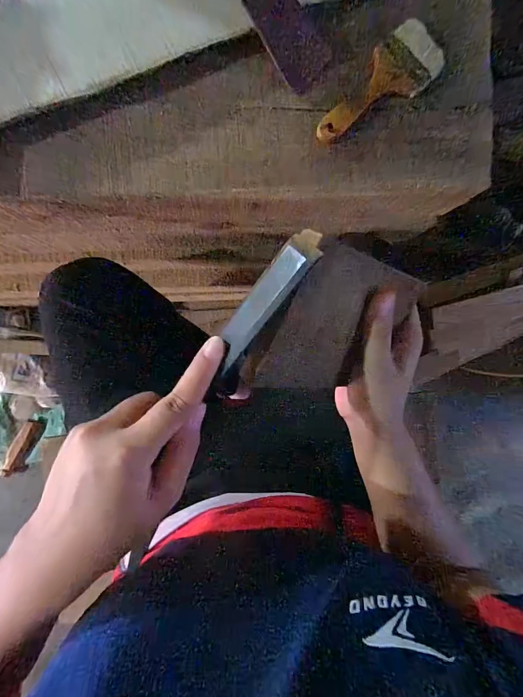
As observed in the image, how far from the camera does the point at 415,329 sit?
0.28 m

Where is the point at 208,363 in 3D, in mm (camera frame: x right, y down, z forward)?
(-31, 9, 198)

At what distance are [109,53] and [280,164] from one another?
21.4 centimetres

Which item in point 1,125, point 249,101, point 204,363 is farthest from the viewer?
point 249,101

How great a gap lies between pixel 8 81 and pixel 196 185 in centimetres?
20.9

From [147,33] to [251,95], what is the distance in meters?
0.12

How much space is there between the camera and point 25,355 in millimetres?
944

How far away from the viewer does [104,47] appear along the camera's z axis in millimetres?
363

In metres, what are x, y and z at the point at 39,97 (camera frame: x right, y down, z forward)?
(-0.235, -0.265, 0.360)

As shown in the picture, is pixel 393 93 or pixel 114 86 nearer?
pixel 114 86

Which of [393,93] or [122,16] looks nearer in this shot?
[122,16]

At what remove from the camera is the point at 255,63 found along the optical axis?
1.315 ft

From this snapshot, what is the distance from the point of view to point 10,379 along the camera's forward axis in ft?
3.10

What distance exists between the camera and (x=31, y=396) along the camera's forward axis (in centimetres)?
97.9

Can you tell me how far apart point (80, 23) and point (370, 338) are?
0.44m

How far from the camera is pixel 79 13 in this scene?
354 mm

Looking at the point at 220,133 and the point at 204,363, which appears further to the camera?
the point at 220,133

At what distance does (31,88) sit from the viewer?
1.175 ft

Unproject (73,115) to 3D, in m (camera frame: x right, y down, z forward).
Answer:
(-0.205, -0.253, 0.370)

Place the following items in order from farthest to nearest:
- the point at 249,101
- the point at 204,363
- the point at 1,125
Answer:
1. the point at 249,101
2. the point at 1,125
3. the point at 204,363

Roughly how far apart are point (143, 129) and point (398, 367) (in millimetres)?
385

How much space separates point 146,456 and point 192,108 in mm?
402

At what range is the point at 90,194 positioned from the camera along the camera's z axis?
0.41 meters
